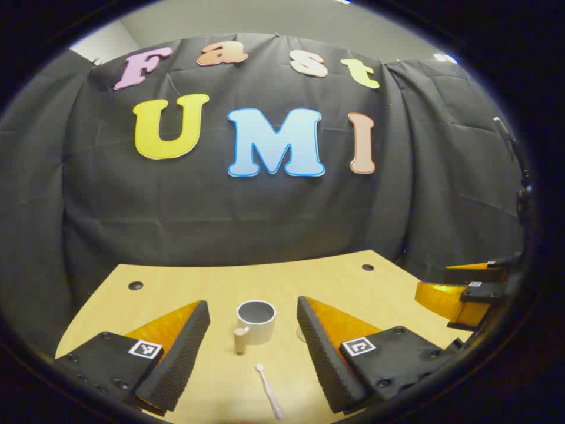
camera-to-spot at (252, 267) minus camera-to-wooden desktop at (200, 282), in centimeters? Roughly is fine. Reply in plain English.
Compared with the wooden desktop at (200, 282), the spot at (252, 267) is farther from the lens by 14 cm.
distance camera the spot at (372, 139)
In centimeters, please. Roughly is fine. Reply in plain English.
The scene depth at the spot at (372, 139) is 77 cm.
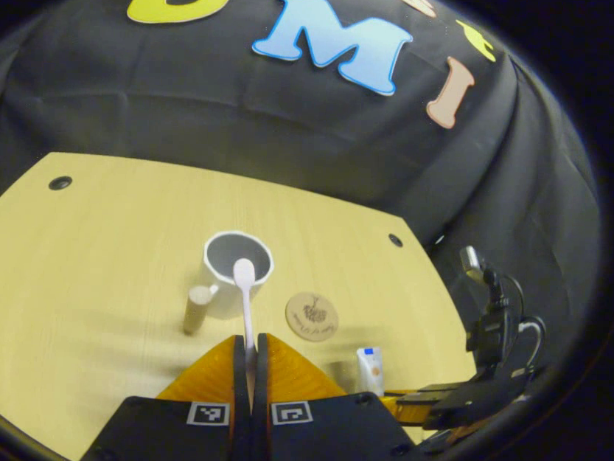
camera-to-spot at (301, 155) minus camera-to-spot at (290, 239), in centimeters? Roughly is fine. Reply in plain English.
Compared with the spot at (290, 239), the spot at (301, 155) is farther from the lens by 8 cm.
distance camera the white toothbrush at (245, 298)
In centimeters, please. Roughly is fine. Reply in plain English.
The scene depth at the white toothbrush at (245, 298) is 15 cm.
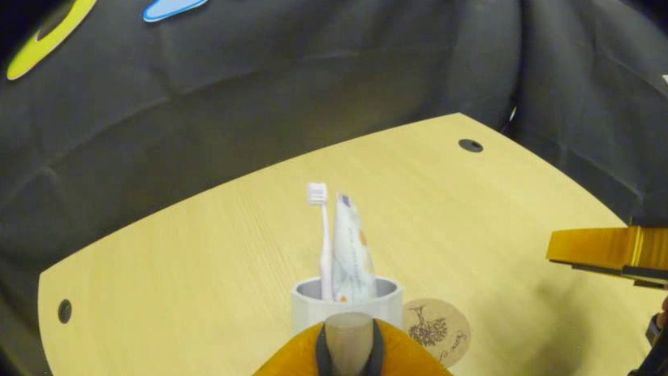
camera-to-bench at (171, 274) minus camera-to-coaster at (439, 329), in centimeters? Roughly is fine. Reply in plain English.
Compared with the coaster at (439, 329), the bench at (171, 274) is farther from the lens by 8 cm.
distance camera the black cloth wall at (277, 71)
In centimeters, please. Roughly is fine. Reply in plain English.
The scene depth at the black cloth wall at (277, 71) is 39 cm.
